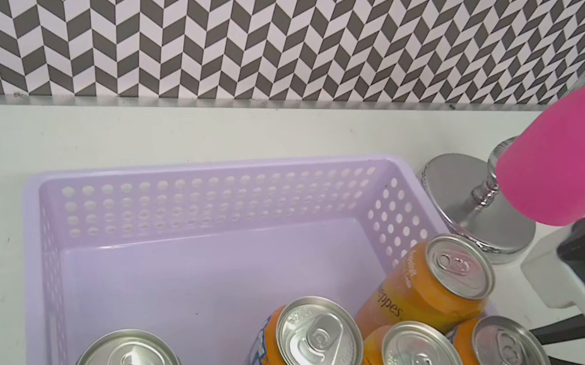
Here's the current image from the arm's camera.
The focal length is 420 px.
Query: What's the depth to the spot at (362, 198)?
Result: Approximately 47.1 cm
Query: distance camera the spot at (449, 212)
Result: Approximately 52.7 cm
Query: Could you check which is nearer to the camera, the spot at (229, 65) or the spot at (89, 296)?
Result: The spot at (89, 296)
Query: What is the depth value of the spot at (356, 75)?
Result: Approximately 63.7 cm
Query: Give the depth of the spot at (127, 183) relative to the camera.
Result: Approximately 32.9 cm
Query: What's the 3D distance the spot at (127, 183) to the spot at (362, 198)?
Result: Approximately 24.9 cm
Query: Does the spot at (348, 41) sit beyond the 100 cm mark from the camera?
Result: No
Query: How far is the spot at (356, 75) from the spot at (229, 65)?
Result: Approximately 18.5 cm
